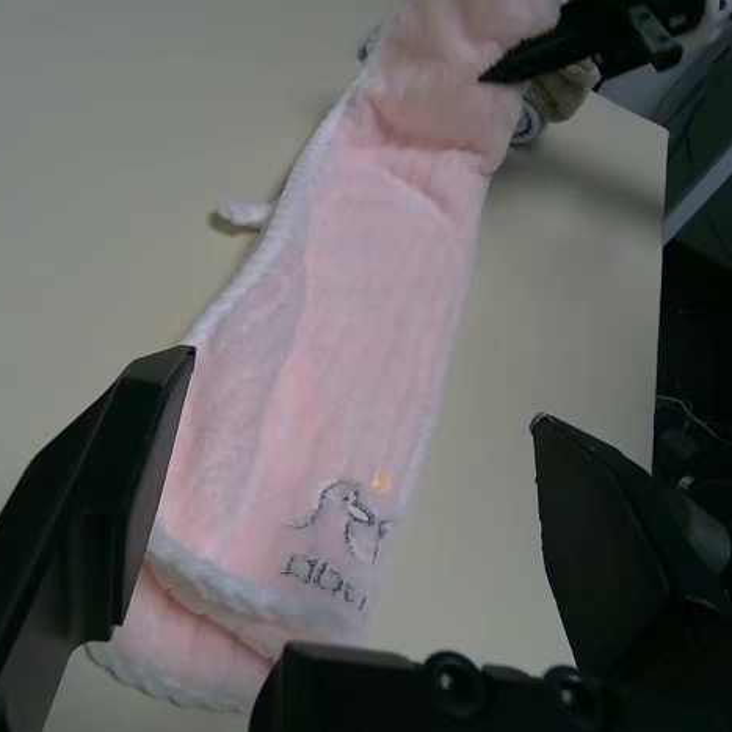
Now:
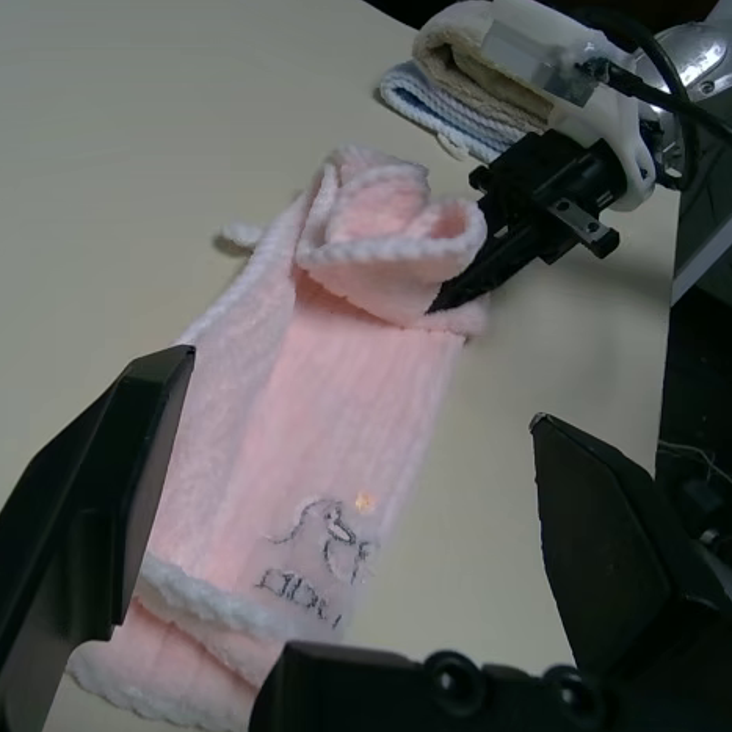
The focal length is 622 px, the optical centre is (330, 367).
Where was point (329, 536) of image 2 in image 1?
[349, 518]
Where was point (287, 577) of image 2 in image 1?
[312, 563]
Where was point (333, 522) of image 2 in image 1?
[351, 504]
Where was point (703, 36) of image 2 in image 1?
out of view
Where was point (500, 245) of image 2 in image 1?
moved
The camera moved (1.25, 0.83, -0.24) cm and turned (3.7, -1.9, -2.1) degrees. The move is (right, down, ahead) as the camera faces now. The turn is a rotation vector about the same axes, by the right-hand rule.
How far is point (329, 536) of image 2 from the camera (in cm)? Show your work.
Match in image 1: (349, 518)
Lens distortion: small
Corrected for the turn = (349, 518) rotated by (-3.7, 1.9, 2.1) degrees = (364, 563)
Disparity in x = 364 - 329 = 35 px
Pixels from centre = 364 - 330 = 34 px
Depth = (focal length · move right - pixels from centre · move ahead) / disparity = (622 · 1.25 - 34 · (-0.24)) / 35 = (777.5 - (-8.16)) / 35 = 785.66 / 35 = 22.4 cm
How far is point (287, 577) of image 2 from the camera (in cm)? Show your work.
Match in image 1: (312, 563)
Lens distortion: small
Corrected for the turn = (312, 563) rotated by (-3.7, 1.9, 2.1) degrees = (324, 608)
Disparity in x = 324 - 287 = 37 px
Pixels from centre = 324 - 330 = -6 px
Depth = (focal length · move right - pixels from centre · move ahead) / disparity = (622 · 1.25 - (-6) · (-0.24)) / 37 = (777.5 - 1.44) / 37 = 776.06 / 37 = 21.0 cm
